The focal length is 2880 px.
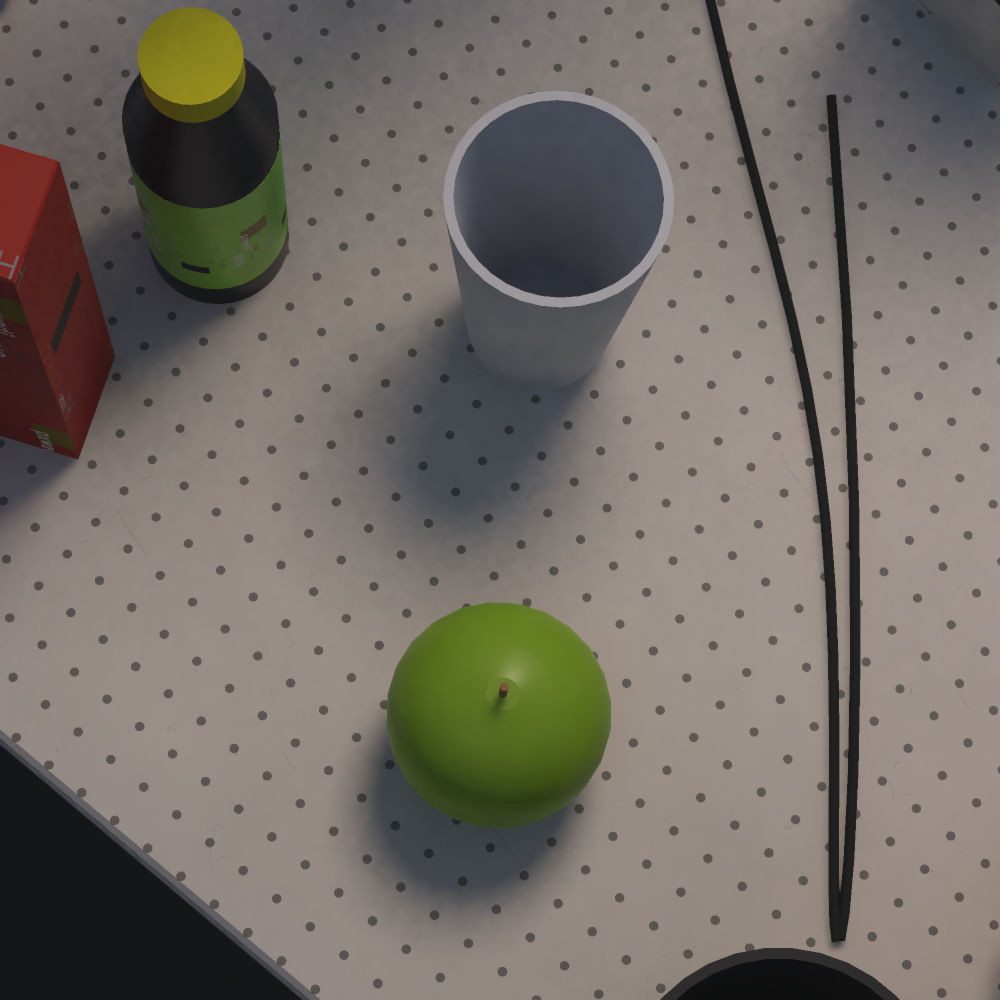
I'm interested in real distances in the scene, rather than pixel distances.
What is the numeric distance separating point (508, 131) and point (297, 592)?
0.168 m

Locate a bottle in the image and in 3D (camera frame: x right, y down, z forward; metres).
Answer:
(206, 159), at (-0.086, -0.100, 0.843)

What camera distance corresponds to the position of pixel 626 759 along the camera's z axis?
917 mm

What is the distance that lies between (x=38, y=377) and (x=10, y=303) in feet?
0.218

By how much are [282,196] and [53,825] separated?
947 mm

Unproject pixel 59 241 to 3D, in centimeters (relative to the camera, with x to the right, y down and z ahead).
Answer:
(-12.4, -7.3, 81.1)

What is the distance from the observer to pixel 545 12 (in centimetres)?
98.4

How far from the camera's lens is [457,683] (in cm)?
85.8

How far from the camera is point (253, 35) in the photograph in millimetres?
978

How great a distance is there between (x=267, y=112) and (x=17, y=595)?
183 millimetres

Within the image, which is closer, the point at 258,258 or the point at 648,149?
the point at 648,149

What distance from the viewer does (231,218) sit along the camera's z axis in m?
0.880

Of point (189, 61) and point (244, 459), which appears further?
point (244, 459)

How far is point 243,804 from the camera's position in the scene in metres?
0.908

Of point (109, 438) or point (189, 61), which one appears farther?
point (109, 438)

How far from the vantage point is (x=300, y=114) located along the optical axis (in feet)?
3.185

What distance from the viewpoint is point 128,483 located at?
0.934 meters

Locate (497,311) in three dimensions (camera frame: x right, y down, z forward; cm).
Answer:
(-0.1, -5.7, 86.4)
